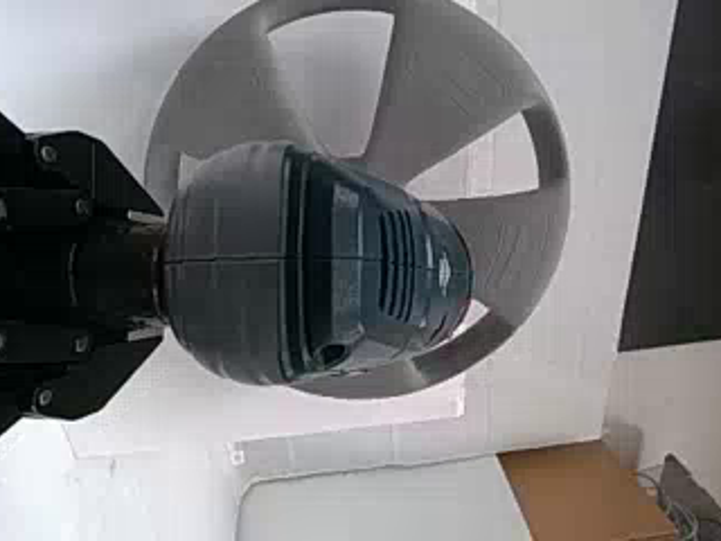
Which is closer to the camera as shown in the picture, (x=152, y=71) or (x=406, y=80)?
(x=406, y=80)

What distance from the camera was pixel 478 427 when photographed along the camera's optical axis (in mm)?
1258

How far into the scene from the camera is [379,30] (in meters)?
0.365

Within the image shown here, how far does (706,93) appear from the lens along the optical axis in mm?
1042

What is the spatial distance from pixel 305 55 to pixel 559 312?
0.982 m

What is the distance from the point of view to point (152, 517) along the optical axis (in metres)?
0.656

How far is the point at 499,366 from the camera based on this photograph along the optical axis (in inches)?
46.94

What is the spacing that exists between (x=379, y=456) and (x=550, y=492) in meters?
0.441

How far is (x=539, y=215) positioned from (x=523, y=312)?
2.78 inches

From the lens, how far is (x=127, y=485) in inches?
23.36

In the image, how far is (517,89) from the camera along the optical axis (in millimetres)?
287

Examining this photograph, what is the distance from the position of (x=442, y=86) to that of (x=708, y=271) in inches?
49.92

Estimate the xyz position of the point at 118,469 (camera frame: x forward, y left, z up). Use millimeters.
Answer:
(575, 290, -239)

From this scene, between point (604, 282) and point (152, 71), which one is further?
point (604, 282)

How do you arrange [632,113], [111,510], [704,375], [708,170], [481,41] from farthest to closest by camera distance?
[704,375] > [708,170] > [632,113] > [111,510] > [481,41]

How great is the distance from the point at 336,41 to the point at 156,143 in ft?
0.503

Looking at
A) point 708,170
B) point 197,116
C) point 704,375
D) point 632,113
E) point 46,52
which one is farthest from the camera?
point 704,375

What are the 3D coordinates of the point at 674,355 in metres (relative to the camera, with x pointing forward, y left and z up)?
(1.340, -0.869, -0.234)

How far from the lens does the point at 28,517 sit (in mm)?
403

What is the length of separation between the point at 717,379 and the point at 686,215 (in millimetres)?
569

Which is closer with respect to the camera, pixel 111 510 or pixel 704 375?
pixel 111 510

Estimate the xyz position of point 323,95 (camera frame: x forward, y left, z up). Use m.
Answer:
(0.375, 0.029, 0.135)

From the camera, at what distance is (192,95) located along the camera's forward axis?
0.298m
